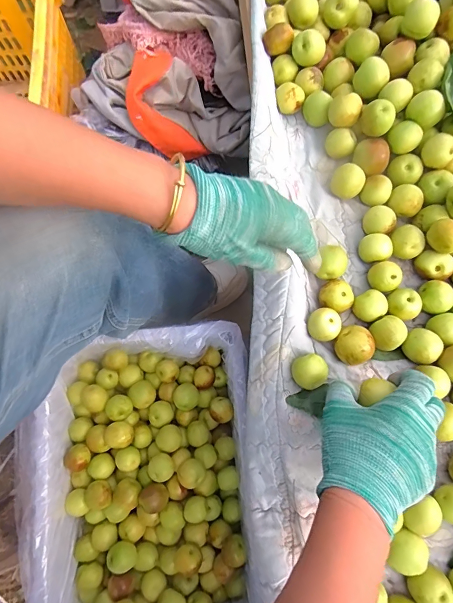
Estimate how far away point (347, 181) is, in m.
0.408
